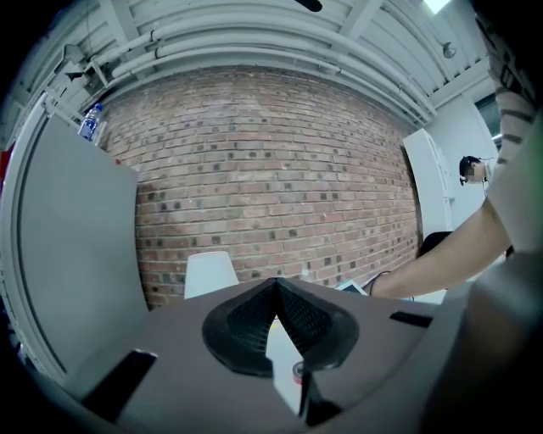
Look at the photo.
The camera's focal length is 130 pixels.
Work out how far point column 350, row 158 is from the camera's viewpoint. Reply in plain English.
Point column 350, row 158 sits 73.8 cm from the camera.

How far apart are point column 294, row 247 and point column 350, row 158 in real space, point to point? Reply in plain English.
A string stretched from point column 294, row 247 to point column 350, row 158 would measure 68.1 cm.

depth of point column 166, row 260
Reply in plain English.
The distance from the camera to point column 166, row 260 is 49.2 cm.

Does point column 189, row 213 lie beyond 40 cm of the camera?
Yes.

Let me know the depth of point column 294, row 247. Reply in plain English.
Point column 294, row 247 sits 61.2 cm from the camera.

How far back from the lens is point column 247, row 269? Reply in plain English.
Seen from the camera, point column 247, row 269 lies at a depth of 56.0 cm.

